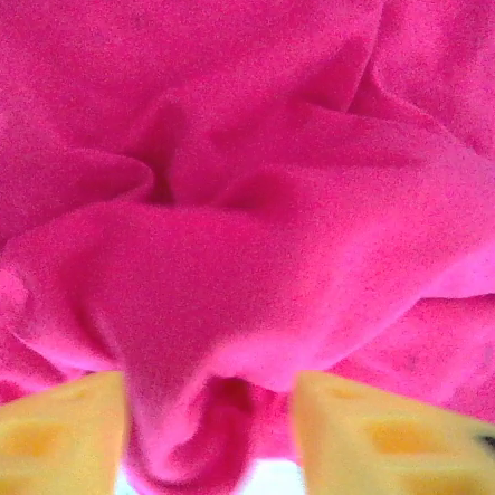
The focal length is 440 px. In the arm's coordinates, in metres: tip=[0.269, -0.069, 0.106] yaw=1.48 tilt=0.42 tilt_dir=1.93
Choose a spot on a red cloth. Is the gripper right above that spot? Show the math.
Red cloth: pixel (205, 177)
Spot straight below the gripper: (166, 329)
Error right in the image: about 0.025 m
Error up in the image: about 0.035 m
Image right, in the arm's axes = (cos(yaw), sin(yaw)) = (cos(1.48), sin(1.48)) = (0.091, 0.996)
Image up, in the arm's axes = (-sin(yaw), cos(yaw)) = (-0.996, 0.091)
Move = error right * image right + error up * image up = 0.025 * (0.091, 0.996) + 0.035 * (-0.996, 0.091) = (-0.033, 0.028) m
Target = tip + move = (0.269, -0.069) + (-0.033, 0.028) = (0.236, -0.041) m
Length of the move = sqrt((-0.033)^2 + 0.028^2) = 0.043 m
Lined up (within 0.02 m)? 0.043 >= 0.02, so no
